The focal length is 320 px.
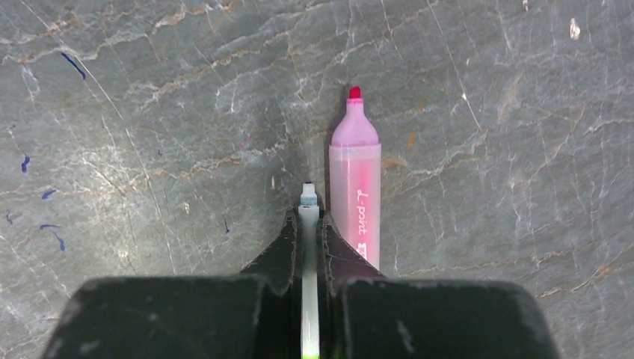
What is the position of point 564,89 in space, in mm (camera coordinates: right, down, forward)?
(136, -50, 174)

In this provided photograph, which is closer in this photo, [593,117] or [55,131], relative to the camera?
[55,131]

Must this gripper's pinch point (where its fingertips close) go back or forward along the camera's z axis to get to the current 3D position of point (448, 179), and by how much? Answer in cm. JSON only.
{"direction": "forward", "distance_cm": 2.0}

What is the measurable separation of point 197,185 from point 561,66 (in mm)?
195

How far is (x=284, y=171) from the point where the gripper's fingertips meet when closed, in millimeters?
24

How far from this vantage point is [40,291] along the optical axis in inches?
5.30

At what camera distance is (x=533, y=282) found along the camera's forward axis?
200 millimetres

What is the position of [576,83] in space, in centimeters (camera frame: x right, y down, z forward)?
(14.2, -5.3, 17.5)

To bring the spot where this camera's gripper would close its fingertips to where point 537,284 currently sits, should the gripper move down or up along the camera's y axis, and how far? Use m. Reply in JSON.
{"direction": "down", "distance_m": 0.049}

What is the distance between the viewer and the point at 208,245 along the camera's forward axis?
0.482 feet

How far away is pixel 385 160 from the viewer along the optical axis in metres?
0.16

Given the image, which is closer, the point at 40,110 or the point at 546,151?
the point at 40,110

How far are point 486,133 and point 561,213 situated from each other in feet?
0.26

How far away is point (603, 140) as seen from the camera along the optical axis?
0.19m

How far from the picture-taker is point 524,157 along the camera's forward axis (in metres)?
0.18

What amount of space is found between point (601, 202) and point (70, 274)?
0.950 ft

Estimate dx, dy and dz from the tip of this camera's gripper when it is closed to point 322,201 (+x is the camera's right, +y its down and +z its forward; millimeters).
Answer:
(5, -7, 6)

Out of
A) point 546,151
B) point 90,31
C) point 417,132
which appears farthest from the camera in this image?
point 546,151

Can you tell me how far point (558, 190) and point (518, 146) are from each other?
0.140ft

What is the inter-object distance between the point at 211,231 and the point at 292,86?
0.243 ft

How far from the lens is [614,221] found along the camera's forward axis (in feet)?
0.67

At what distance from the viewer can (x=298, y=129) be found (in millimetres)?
145

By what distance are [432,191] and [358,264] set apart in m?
0.10

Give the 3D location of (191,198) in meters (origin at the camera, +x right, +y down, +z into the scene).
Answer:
(-0.054, 0.008, 0.141)

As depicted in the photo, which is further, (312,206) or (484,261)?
(484,261)

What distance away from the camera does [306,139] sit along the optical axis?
14.7cm

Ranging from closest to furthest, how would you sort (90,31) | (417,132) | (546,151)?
(90,31) < (417,132) < (546,151)
